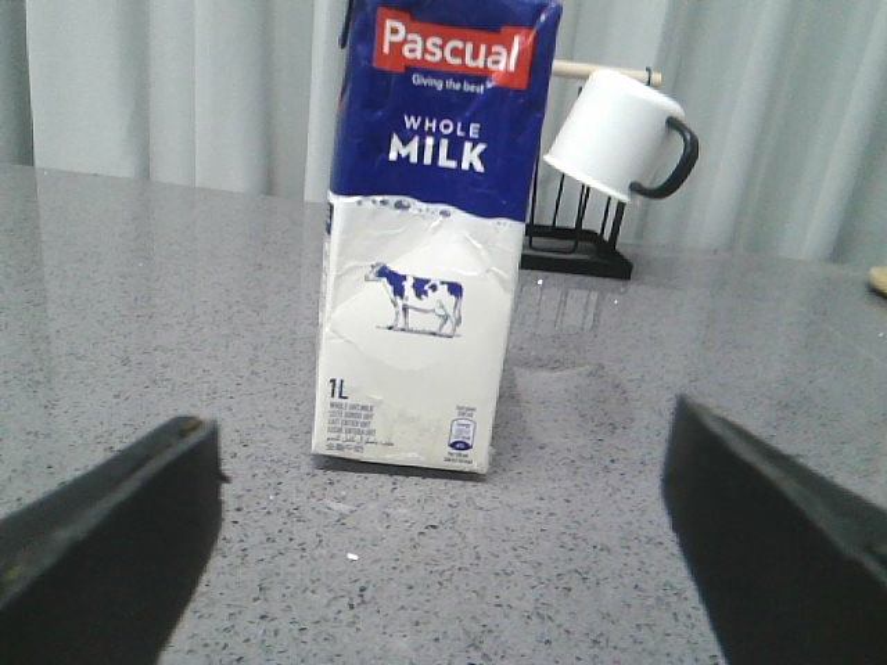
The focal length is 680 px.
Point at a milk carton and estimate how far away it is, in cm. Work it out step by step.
Position in the image: (445, 89)
Edges: (330, 213), (522, 239)
Size in the image = √((522 - 330)² + (239 - 213)²) = 194 px
Real size ≈ 7.3 cm
Distance from the camera = focal length × real size / size in the image = 680 × 7.3 / 194 = 25.6 cm
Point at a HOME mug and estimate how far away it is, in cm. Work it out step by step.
Position in the image: (611, 142)
Edges: (570, 110), (688, 173)
Size in the image = √((688 - 570)² + (173 - 110)²) = 134 px
Real size ≈ 10.5 cm
Distance from the camera = focal length × real size / size in the image = 680 × 10.5 / 134 = 53.3 cm
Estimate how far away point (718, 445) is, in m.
0.090
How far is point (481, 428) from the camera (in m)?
0.280
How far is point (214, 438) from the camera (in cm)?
9.5
